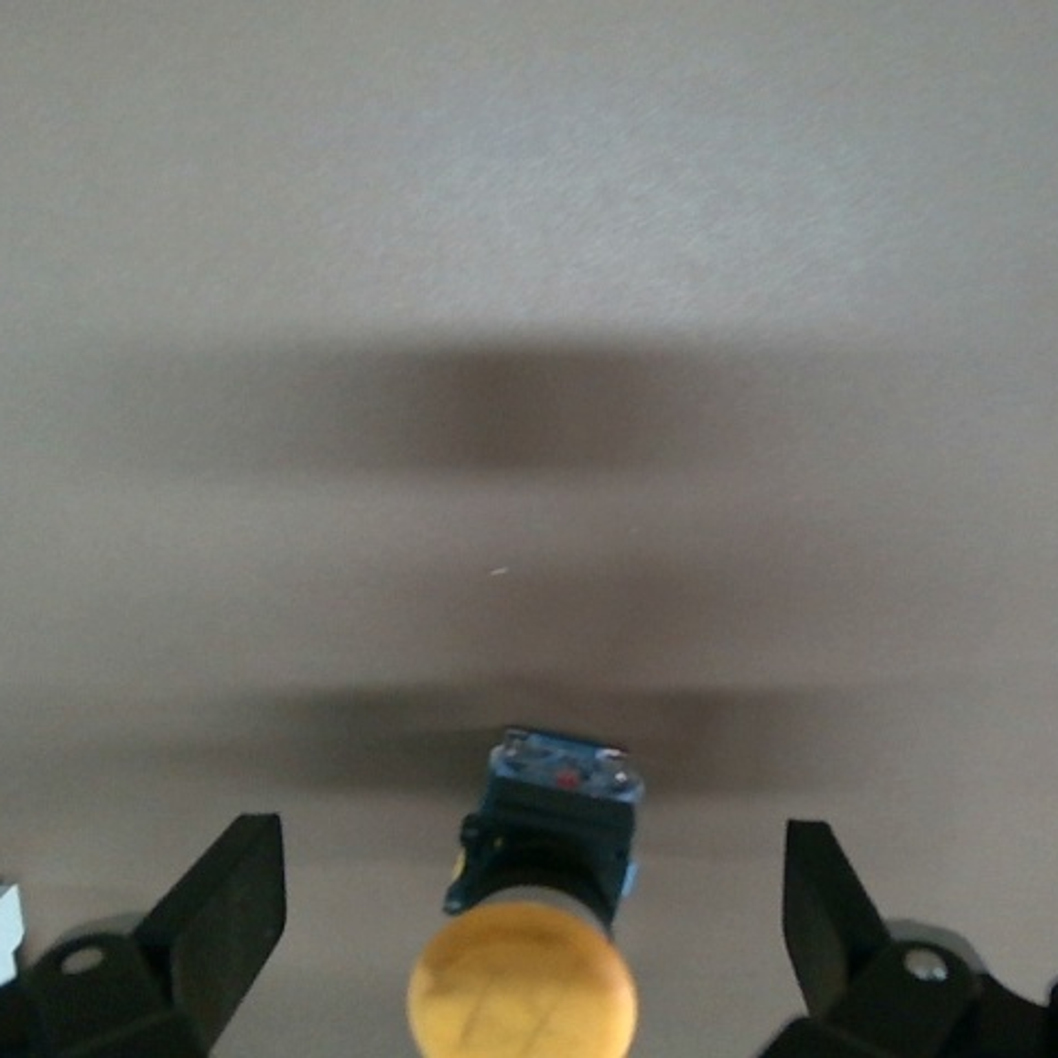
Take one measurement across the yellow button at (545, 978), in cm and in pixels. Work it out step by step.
Actual span ≈ 3.9 cm
Endpoints: (408, 978), (633, 978)
Span in the image = 633 − 408 = 225 px
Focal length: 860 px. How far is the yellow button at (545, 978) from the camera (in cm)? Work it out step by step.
Depth = focal length × actual span ÷ span in the image = 860 × 3.9 ÷ 225 = 14.9 cm
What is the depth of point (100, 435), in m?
0.196
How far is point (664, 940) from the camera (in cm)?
23.1
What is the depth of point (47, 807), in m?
0.218
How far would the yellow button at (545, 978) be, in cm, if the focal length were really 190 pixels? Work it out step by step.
Depth = focal length × actual span ÷ span in the image = 190 × 3.9 ÷ 225 = 3.3 cm
